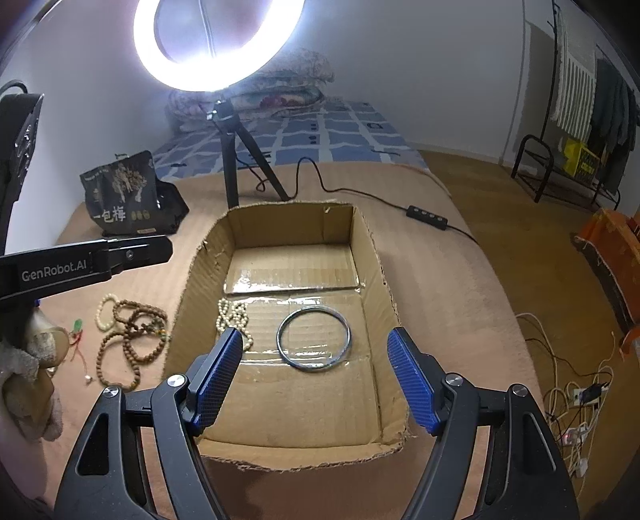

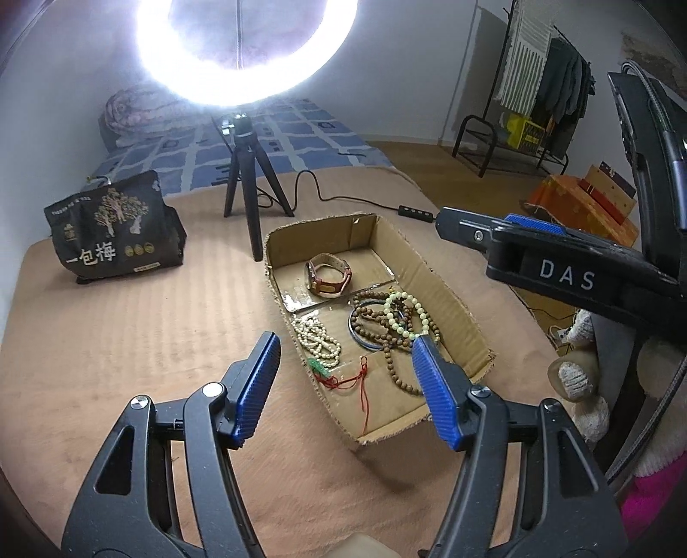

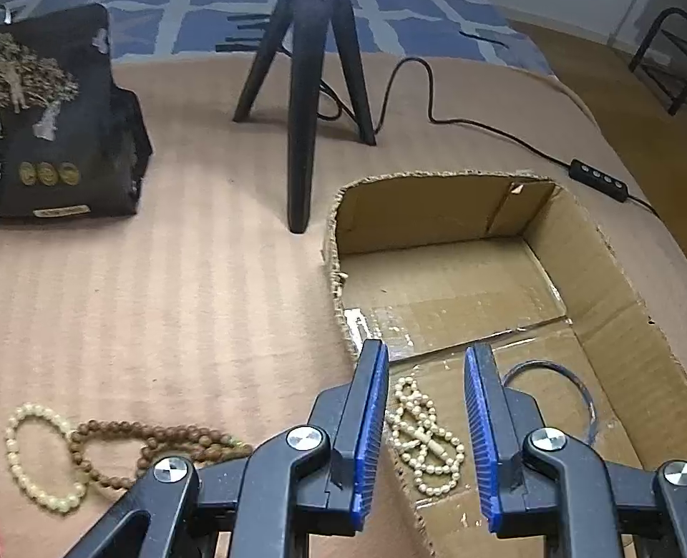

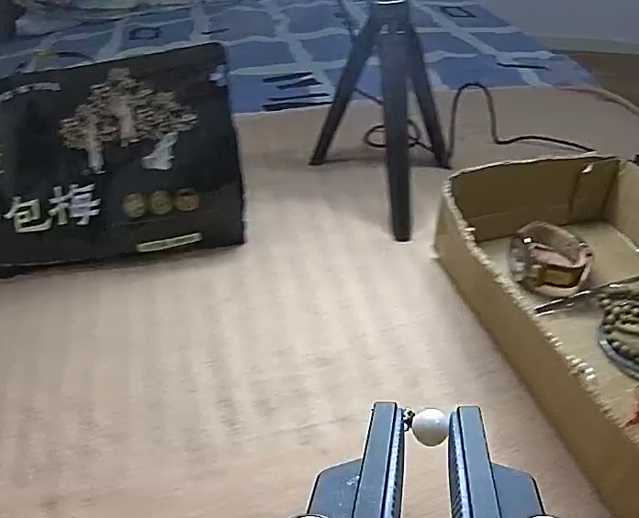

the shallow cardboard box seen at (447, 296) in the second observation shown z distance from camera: 11.1in
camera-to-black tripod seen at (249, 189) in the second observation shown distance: 12.9in
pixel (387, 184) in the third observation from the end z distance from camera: 22.2in
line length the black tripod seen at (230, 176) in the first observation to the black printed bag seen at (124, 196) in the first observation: 8.5in
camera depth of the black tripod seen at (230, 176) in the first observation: 12.3in
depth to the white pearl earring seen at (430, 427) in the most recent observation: 4.5in
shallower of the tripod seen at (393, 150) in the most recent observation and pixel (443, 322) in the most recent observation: Pixel (443, 322) in the most recent observation
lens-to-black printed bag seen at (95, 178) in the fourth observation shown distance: 14.8in
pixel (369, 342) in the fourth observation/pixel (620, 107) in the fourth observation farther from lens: Pixel (620, 107) in the fourth observation
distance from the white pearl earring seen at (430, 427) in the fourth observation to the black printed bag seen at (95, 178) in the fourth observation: 13.1in
